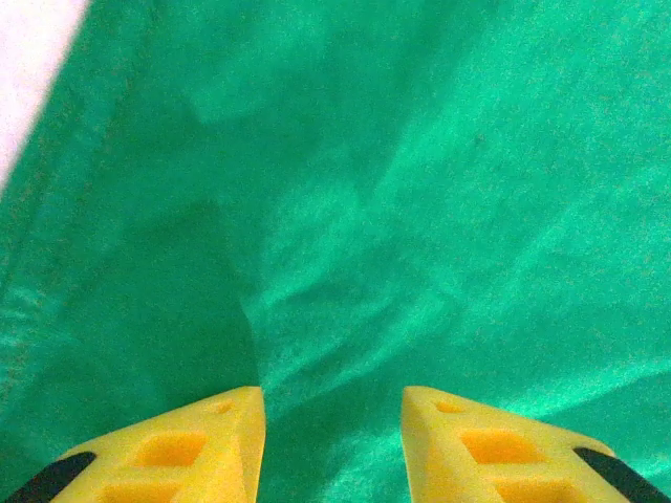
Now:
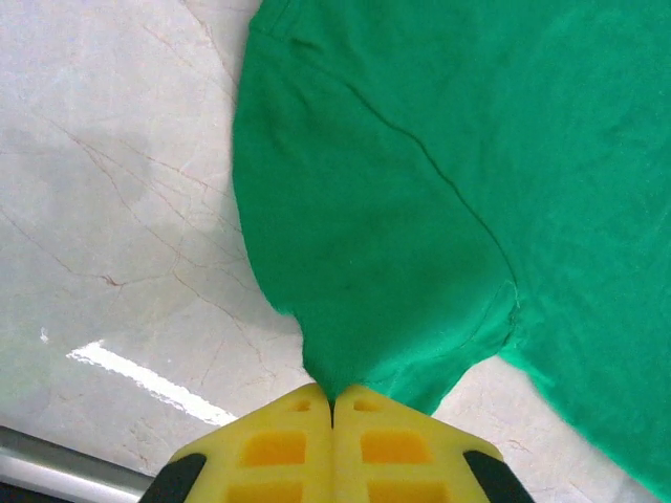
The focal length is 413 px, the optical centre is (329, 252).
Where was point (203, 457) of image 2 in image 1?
on the gripper
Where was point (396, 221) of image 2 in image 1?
out of view
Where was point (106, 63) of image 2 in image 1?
out of view
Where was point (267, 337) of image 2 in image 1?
out of view
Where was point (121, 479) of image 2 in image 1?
out of view
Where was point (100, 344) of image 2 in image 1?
out of view
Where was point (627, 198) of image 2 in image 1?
out of view
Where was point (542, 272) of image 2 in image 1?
out of view
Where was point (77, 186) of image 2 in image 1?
out of view
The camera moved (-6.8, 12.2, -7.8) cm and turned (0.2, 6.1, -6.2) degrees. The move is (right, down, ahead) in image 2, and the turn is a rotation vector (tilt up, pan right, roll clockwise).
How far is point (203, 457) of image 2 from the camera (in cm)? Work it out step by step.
Same point in image 1: it moves with the camera, so can't triangulate
Estimated depth ≈ 6.2 cm
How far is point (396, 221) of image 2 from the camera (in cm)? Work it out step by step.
Same point in image 1: out of view, so can't triangulate
Estimated depth ≈ 18.0 cm
